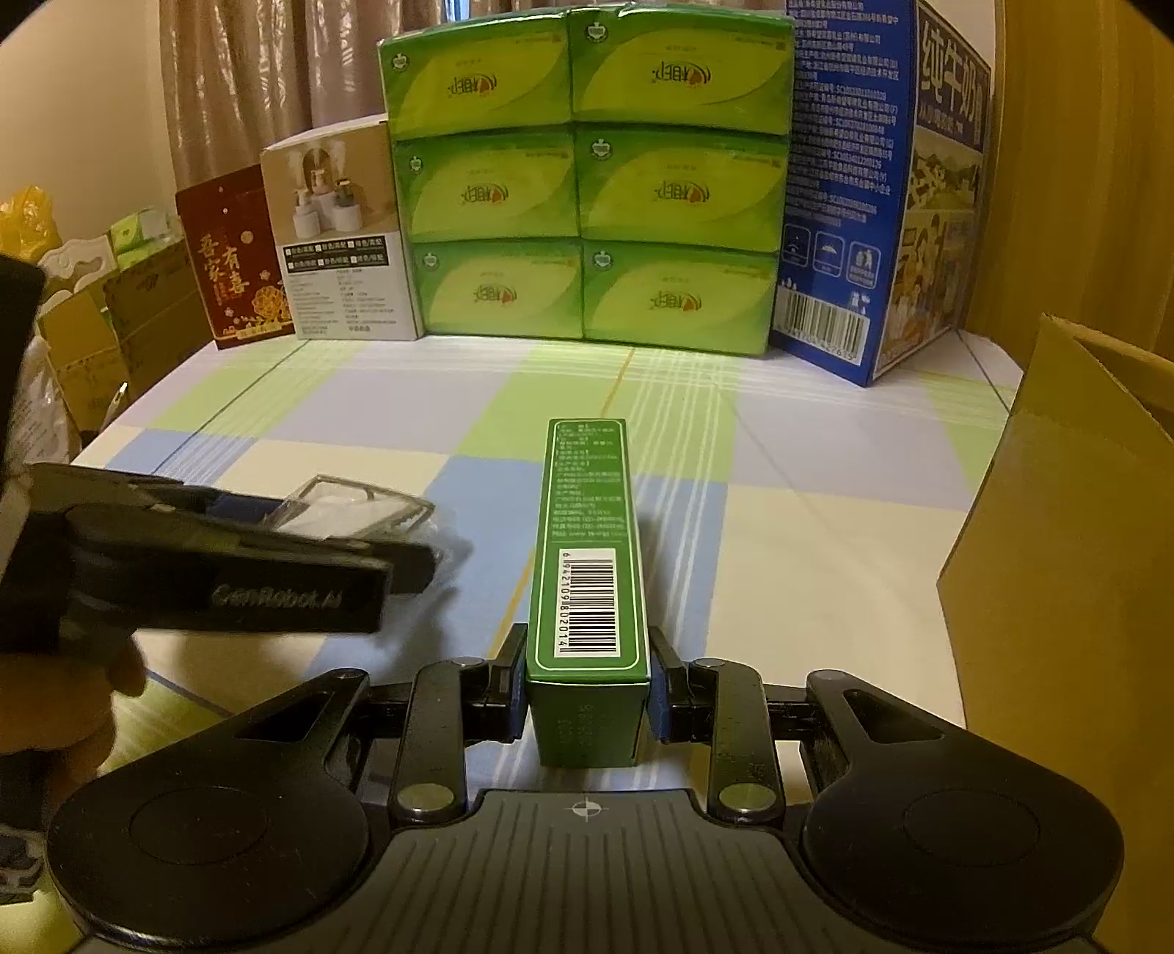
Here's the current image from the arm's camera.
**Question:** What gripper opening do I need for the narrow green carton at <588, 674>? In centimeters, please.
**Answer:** roughly 2.6 centimeters

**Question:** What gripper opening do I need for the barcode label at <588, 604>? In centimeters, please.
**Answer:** roughly 1.4 centimeters

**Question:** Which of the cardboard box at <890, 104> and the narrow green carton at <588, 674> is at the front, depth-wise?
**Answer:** Closer: the narrow green carton

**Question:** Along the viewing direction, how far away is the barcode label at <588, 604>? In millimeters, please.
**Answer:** 126 millimeters.

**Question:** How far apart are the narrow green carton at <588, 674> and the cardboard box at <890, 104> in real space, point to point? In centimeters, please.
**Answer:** Somewhere around 33.5 centimeters.

